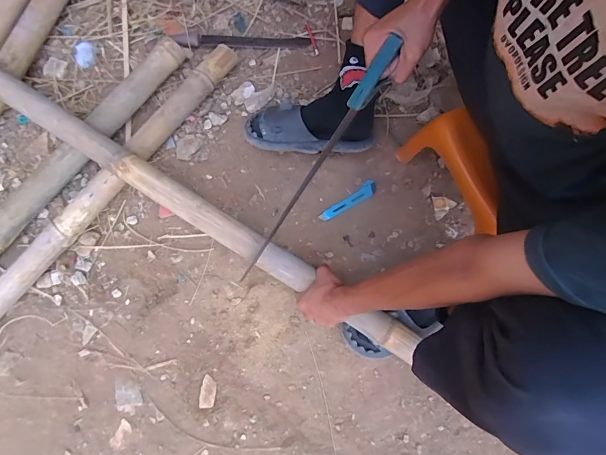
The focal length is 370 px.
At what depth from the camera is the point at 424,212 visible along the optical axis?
85.1 cm

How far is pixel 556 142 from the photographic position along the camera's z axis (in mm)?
374

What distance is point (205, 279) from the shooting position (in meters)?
0.813

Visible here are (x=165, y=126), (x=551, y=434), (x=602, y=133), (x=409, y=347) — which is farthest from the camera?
(x=165, y=126)

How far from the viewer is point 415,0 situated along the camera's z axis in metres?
0.479

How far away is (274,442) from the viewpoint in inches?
29.04

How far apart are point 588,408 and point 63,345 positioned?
880 millimetres

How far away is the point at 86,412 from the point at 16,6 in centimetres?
91.0

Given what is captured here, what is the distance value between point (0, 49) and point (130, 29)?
281 millimetres

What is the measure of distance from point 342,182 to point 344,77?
0.757 feet

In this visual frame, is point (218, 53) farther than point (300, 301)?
Yes

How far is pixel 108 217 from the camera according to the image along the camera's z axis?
0.826m

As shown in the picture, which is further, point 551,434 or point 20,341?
point 20,341

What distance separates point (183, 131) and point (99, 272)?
369 mm

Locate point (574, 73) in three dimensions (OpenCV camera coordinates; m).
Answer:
(0.219, -0.124, 0.298)

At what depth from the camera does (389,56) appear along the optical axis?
1.608ft

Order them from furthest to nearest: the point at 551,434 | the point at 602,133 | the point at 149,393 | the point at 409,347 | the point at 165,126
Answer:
the point at 165,126
the point at 149,393
the point at 409,347
the point at 602,133
the point at 551,434

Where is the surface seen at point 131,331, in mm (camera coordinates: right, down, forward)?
(-362, 219, 782)

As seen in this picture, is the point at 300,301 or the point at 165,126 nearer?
the point at 300,301

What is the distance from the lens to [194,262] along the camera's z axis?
0.820 meters

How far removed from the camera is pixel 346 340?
30.01 inches

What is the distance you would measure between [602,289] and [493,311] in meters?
0.111

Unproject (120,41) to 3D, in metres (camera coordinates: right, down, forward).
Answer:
(-0.453, -0.462, 0.917)
